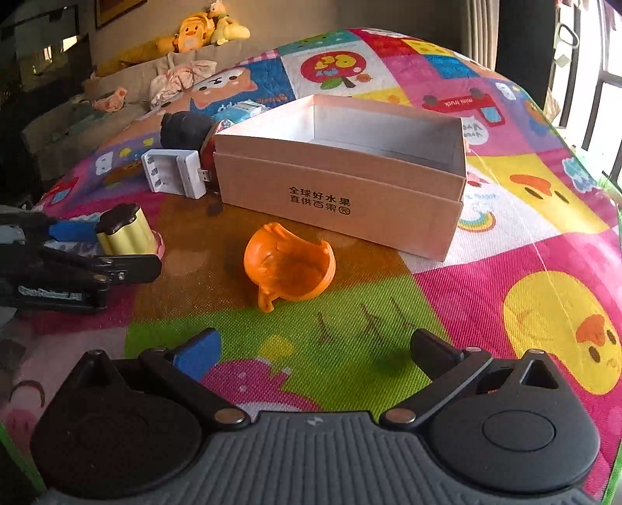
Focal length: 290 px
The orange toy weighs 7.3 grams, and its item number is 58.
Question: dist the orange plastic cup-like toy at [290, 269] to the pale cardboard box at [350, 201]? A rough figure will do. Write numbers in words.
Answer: sixty-six millimetres

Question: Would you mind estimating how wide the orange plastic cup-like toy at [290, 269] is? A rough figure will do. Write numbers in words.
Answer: fifty-two millimetres

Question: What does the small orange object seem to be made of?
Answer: It seems to be made of shiny plastic.

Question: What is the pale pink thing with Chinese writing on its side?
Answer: An open box

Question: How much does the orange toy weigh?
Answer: The orange toy weighs 7.3 grams.

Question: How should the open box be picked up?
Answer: Grip one of its side walls gently so the thin wall doesn't bend.

